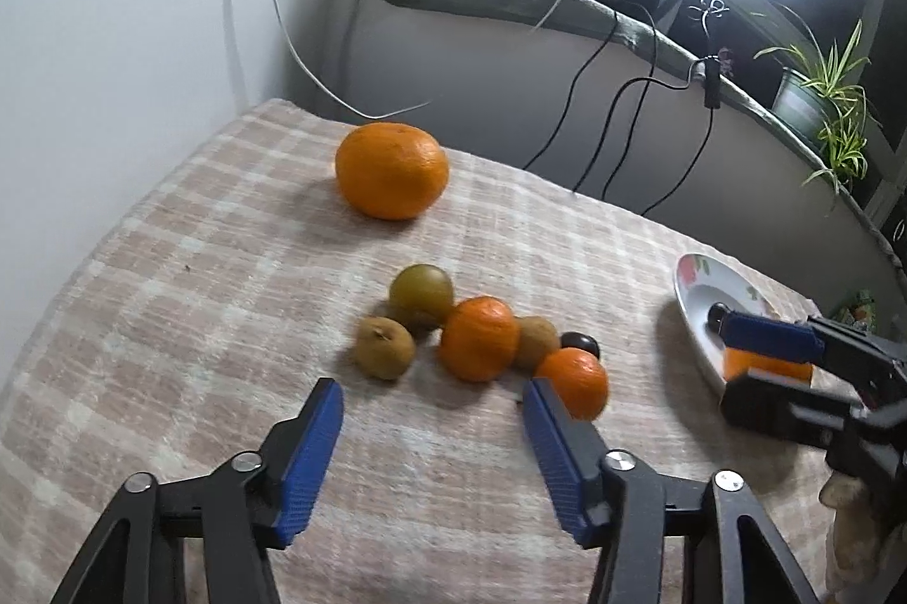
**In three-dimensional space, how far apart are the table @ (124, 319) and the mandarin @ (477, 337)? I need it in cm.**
16.9 cm

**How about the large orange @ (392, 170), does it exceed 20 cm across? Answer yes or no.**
No

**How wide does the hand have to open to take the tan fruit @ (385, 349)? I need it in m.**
0.027 m

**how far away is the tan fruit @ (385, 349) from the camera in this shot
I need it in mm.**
161 mm

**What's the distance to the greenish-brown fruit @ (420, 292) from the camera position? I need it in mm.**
180 mm

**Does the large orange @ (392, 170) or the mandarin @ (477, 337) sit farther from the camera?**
The large orange

